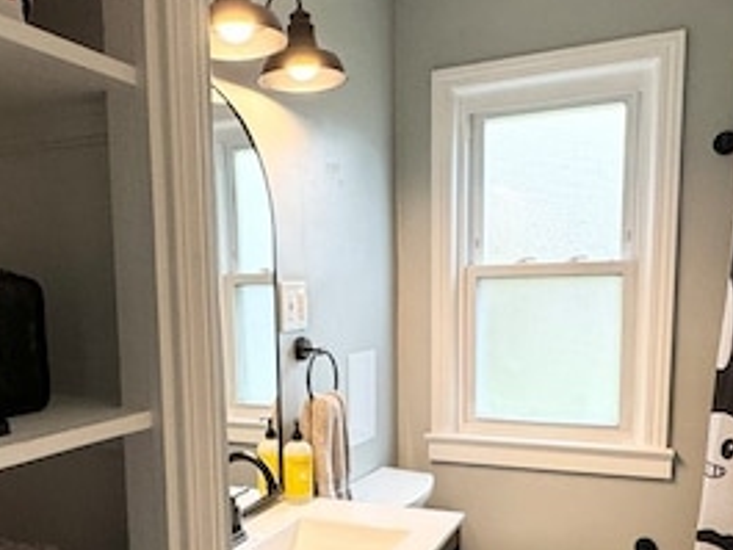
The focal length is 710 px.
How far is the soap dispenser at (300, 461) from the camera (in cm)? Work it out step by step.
Endpoints: (296, 422), (296, 499)
Actual span ≈ 19.8 cm
Span in pixels = 499 - 422 = 77 px
Depth = focal length × actual span / span in pixels = 710 × 19.8 / 77 = 182.6 cm
